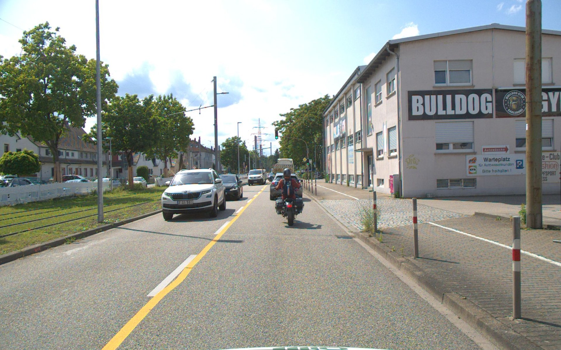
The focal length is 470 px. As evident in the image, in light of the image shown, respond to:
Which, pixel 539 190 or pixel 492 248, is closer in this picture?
pixel 492 248

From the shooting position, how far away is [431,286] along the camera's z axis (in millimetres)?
6428

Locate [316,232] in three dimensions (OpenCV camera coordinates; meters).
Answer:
(0.83, 1.53, 12.55)

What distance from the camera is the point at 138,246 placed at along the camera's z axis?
10262 mm

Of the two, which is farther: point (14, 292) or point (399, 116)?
point (399, 116)

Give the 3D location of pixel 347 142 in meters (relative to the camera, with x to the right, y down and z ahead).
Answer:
(5.61, -2.56, 42.15)

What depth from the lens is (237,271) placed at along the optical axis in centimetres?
734

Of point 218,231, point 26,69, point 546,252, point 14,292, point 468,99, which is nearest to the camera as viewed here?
point 14,292

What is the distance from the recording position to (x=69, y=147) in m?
76.4

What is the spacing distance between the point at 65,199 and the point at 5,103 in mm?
6792

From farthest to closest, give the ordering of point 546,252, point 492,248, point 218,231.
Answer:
point 218,231 > point 492,248 > point 546,252

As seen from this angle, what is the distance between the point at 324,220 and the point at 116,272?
29.9 feet

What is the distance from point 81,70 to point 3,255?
27.6 m

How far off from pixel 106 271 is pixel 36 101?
87.1 feet

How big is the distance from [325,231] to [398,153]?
13.0 metres

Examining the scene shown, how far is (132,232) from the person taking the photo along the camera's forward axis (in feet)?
43.4

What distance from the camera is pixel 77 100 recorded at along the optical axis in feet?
107

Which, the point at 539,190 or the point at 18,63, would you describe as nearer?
the point at 539,190

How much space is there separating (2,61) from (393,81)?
24576 mm

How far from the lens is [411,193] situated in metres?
23.6

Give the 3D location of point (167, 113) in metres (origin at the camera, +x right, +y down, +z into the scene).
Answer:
(-15.75, -7.45, 63.27)

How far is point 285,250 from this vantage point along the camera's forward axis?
9.44 m

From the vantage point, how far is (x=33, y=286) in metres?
6.84
